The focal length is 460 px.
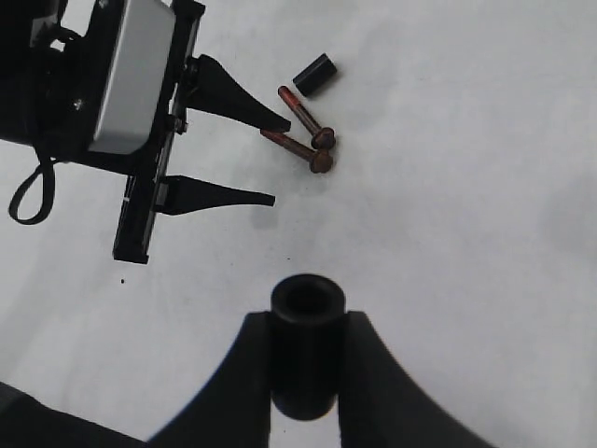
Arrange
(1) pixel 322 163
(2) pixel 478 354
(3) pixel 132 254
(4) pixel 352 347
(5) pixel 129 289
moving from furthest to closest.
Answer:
(5) pixel 129 289
(1) pixel 322 163
(2) pixel 478 354
(3) pixel 132 254
(4) pixel 352 347

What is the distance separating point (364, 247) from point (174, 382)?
187 mm

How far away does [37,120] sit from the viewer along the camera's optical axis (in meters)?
0.203

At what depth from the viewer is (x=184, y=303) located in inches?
15.08

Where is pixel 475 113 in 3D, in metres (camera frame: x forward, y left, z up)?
(0.320, -0.118, 0.063)

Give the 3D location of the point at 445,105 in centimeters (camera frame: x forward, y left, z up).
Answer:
(33.0, -10.1, 7.1)

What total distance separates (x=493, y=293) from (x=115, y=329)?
12.26 inches

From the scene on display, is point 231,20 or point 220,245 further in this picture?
point 231,20

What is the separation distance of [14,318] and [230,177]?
0.273 meters

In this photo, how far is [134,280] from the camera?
410mm

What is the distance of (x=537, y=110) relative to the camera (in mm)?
304

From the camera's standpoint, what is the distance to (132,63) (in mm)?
199

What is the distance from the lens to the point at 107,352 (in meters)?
0.404

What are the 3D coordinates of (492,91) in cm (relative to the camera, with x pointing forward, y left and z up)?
(31.9, -12.9, 7.8)

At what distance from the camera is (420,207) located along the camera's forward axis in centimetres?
32.1

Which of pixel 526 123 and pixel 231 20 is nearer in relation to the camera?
pixel 526 123

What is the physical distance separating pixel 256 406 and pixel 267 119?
22.0cm

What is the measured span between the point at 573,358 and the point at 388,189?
0.497 ft

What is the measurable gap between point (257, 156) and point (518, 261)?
8.32 inches

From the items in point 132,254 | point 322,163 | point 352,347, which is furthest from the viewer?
point 322,163

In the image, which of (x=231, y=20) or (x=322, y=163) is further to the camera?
(x=231, y=20)

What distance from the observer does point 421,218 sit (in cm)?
31.9

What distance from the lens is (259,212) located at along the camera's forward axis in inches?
14.70
